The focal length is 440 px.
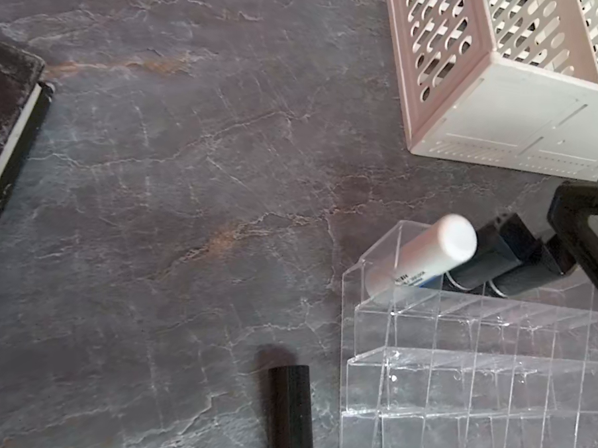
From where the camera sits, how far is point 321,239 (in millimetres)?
256

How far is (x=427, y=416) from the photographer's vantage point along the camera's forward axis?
0.773ft

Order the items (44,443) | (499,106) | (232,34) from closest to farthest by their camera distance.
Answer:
(44,443) < (499,106) < (232,34)

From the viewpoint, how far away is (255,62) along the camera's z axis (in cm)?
28.6

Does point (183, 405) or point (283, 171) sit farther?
point (283, 171)

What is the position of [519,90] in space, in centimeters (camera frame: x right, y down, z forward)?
(12.4, -7.0, 23.9)

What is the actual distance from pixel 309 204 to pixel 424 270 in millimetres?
99

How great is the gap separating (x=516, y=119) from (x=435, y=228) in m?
0.143

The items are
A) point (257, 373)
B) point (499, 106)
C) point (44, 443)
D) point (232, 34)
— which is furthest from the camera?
point (232, 34)

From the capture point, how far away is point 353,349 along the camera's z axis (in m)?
0.238

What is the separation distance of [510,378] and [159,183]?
230mm

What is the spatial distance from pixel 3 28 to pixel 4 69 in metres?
0.043

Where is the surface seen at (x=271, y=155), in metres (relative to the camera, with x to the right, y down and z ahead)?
(-0.014, -0.036, 0.266)

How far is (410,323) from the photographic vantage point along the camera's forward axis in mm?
250

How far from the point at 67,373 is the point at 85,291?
34mm

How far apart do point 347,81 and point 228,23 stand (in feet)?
0.260

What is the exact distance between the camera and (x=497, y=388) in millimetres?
254

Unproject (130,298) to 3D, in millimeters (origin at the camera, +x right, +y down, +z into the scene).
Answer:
(-76, 33, 218)

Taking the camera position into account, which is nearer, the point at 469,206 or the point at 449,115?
the point at 449,115

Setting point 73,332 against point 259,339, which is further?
point 259,339

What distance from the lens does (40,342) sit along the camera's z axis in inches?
7.97

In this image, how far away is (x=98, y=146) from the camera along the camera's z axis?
23.9cm

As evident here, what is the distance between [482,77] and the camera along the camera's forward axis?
0.755ft
